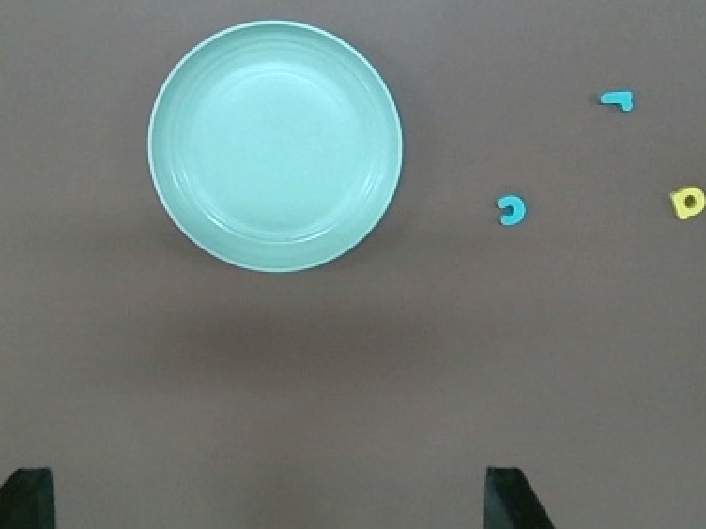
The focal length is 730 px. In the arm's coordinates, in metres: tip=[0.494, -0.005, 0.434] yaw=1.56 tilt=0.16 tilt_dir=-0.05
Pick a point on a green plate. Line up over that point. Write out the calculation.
Green plate: at (276, 139)
Where the gripper would land: (307, 153)
Offset right in the image ≈ -0.024 m
Offset up in the image ≈ 0.012 m
Image right, in the arm's axes = (cos(yaw), sin(yaw)) = (cos(1.56), sin(1.56)) = (0.011, 1.000)
Image up, in the arm's axes = (-sin(yaw), cos(yaw)) = (-1.000, 0.011)
Move = offset right × image right + offset up × image up = -0.024 × (0.011, 1.000) + 0.012 × (-1.000, 0.011) = (-0.012, -0.024) m
Target = tip + move = (0.494, -0.005) + (-0.012, -0.024) = (0.482, -0.029) m
Distance to move = √((-0.012)² + (-0.024)²) = 0.027 m
Lined up already (within 0.02 m)? 0.027 ≥ 0.02, so no
